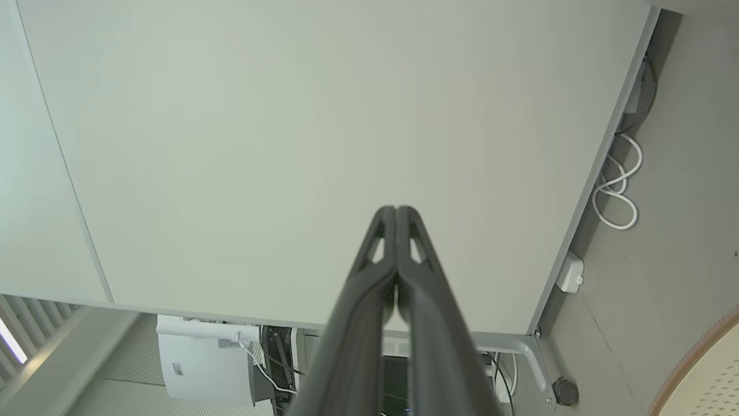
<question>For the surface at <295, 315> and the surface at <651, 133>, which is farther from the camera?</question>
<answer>The surface at <295, 315></answer>
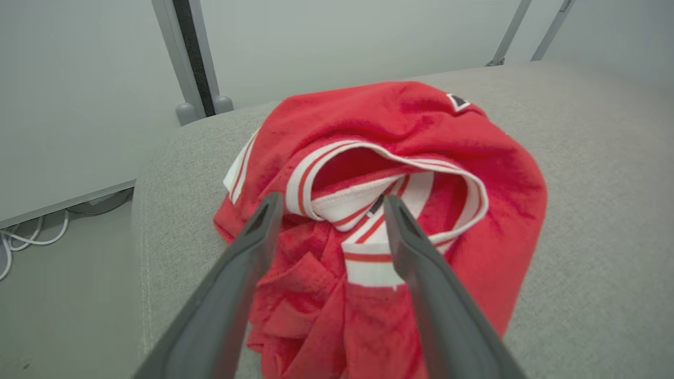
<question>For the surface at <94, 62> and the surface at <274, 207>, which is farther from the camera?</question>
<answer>The surface at <94, 62></answer>
